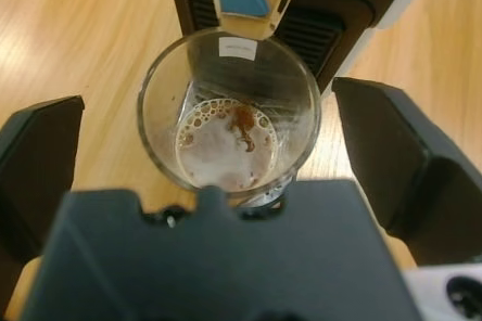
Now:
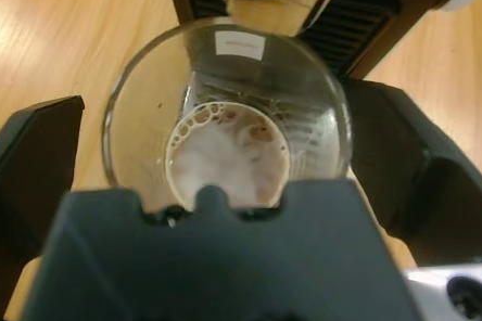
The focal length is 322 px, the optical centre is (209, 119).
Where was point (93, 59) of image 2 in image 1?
[104, 66]
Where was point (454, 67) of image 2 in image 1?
[414, 80]
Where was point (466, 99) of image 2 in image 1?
[423, 107]
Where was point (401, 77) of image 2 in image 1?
hidden
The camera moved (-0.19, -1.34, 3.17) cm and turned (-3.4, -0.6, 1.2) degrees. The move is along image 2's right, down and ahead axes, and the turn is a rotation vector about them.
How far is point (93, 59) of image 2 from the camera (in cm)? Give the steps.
Match in image 1: (104, 66)
Lens distortion: small
With the camera's turn undone = (104, 66) rotated by (3.4, 0.6, -1.2) degrees = (105, 49)
Disparity in x = 105 - 93 = 12 px
Pixels from centre = 105 - 209 = -104 px
Depth = (focal length * move right - pixels from centre * move ahead) / disparity = (322 * (-0.19) - (-104) * 3.17) / 12 = (-61.18 - (-329.68)) / 12 = 268.5 / 12 = 22.4 cm
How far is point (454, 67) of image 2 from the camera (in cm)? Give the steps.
Match in image 1: (414, 80)
Lens distortion: small
With the camera's turn undone = (414, 80) rotated by (3.4, 0.6, -1.2) degrees = (420, 56)
Disparity in x = 420 - 454 = -34 px
Pixels from centre = 420 - 209 = 211 px
Depth = (focal length * move right - pixels from centre * move ahead) / disparity = (322 * (-0.19) - 211 * 3.17) / (-34) = (-61.18 - 668.87) / (-34) = -730.05 / (-34) = 21.5 cm
